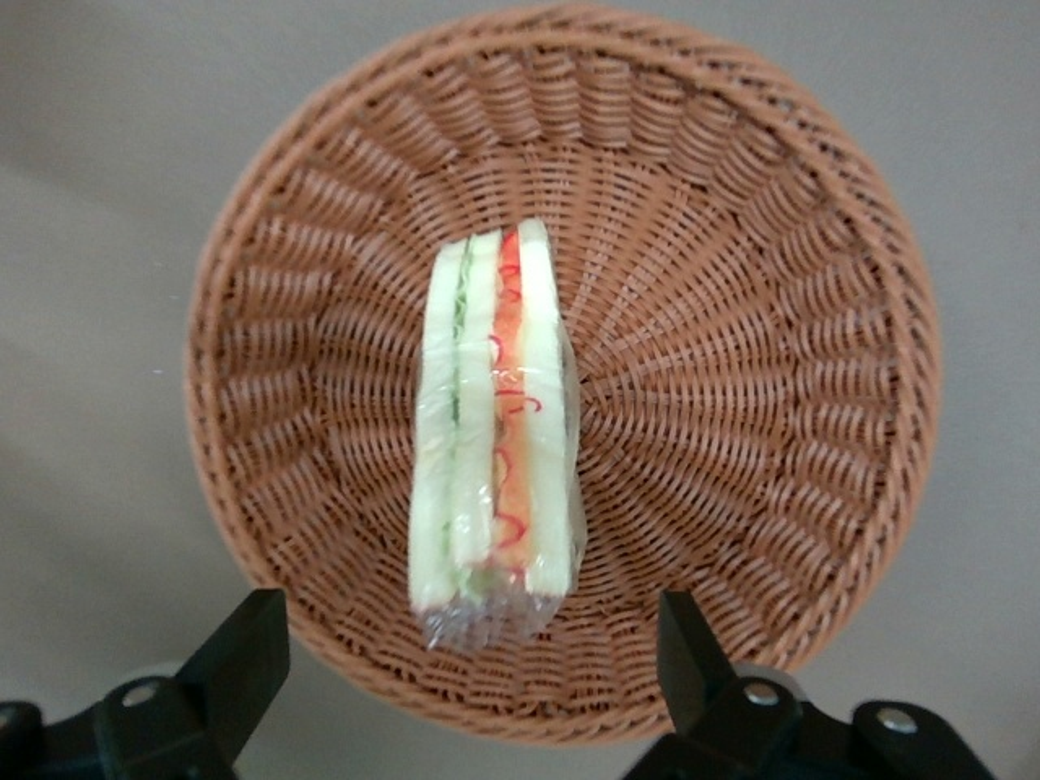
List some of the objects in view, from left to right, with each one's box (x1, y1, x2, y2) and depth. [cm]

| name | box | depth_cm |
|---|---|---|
| brown wicker basket | [187, 5, 939, 744] | 27.0 |
| wrapped sandwich | [410, 219, 583, 648] | 18.5 |

